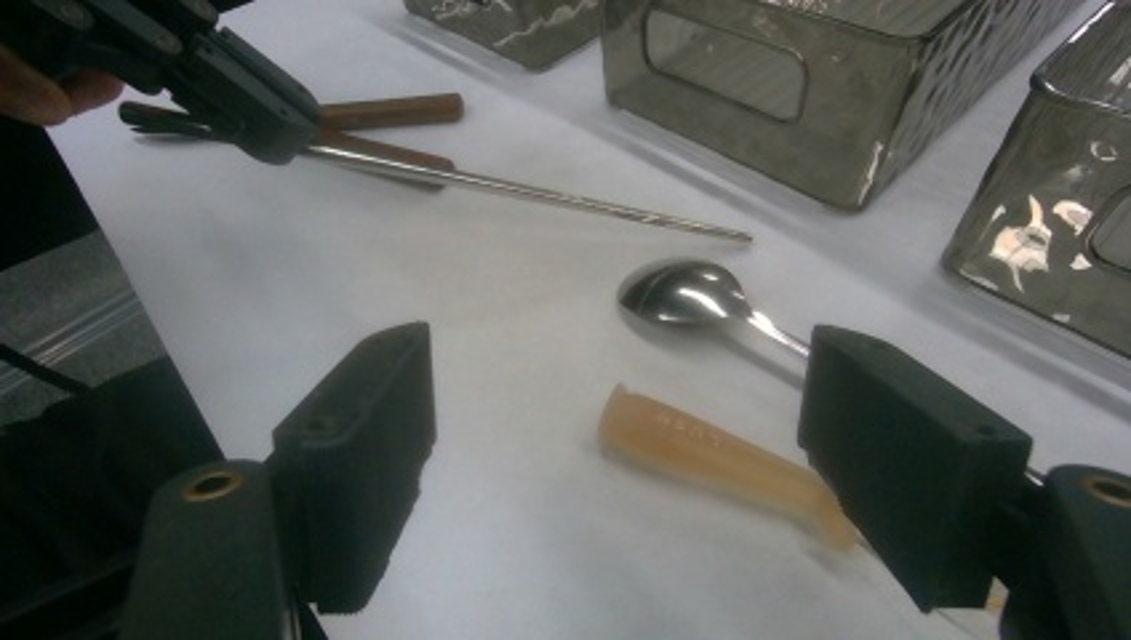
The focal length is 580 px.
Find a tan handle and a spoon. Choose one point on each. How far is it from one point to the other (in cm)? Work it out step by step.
Tan handle: pixel (649, 433), depth ≈ 17.8 cm
Spoon: pixel (681, 292), depth ≈ 22.1 cm
Offset across the image ≈ 4.9 cm
Depth offset = 22.1 - 17.8 = 4.3 cm
Distance = √(offset across the image² + depth offset²) = √(4.9² + 4.3²) = 6.5 cm
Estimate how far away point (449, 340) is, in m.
0.23
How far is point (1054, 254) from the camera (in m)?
0.19
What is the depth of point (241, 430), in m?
0.21
